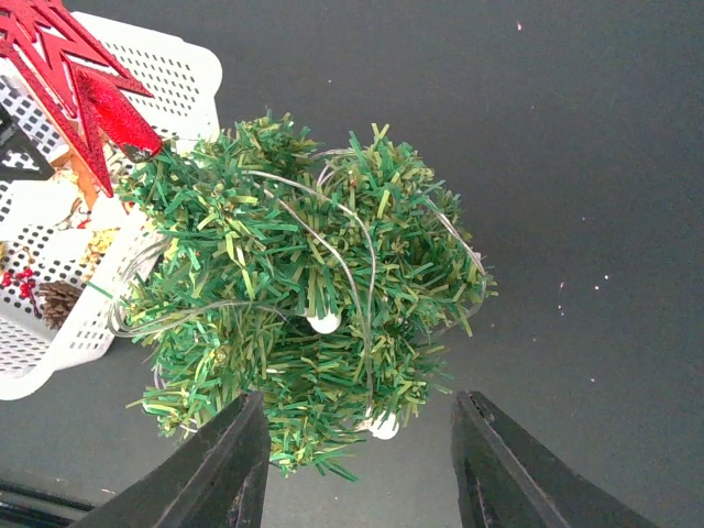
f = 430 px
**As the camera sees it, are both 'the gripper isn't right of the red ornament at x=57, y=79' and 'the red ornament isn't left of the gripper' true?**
no

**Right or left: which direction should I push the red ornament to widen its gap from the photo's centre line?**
left

